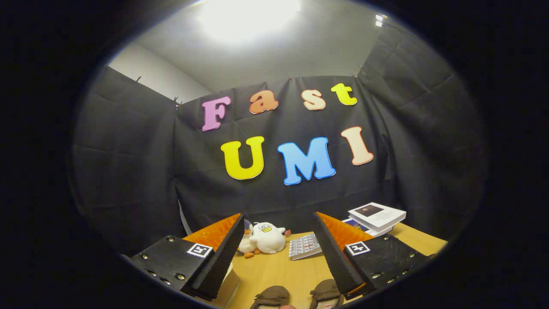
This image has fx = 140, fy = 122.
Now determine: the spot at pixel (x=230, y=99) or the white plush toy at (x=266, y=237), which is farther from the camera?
the spot at pixel (x=230, y=99)
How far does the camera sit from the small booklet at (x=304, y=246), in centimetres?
Around 47.9 centimetres.
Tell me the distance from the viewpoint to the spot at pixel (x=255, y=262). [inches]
Its depth is about 17.6 inches.
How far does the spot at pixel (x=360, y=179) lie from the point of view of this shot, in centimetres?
Around 83.7 centimetres.
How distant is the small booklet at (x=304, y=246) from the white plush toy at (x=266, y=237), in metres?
I get 0.174 metres.
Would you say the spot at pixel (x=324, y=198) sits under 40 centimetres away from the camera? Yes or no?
no
